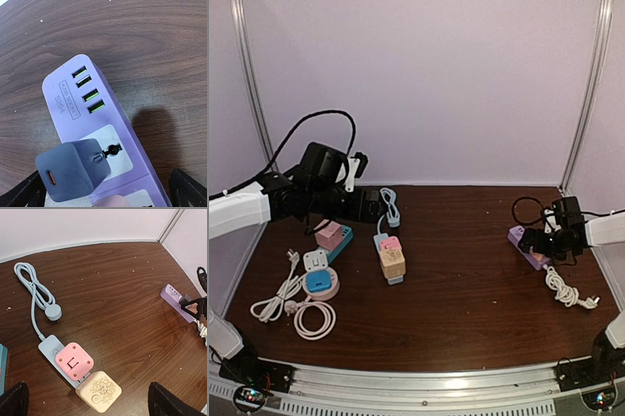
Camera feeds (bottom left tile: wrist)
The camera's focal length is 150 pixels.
1. What about the pink adapter at pixel (73, 361), within 3 inches of the jaw tips?
no
2. What about the pale blue strip at pixel (48, 347), within 20 inches of the jaw tips?
yes
3. What about the cream cube at pixel (98, 391), within 13 inches of the jaw tips?
yes
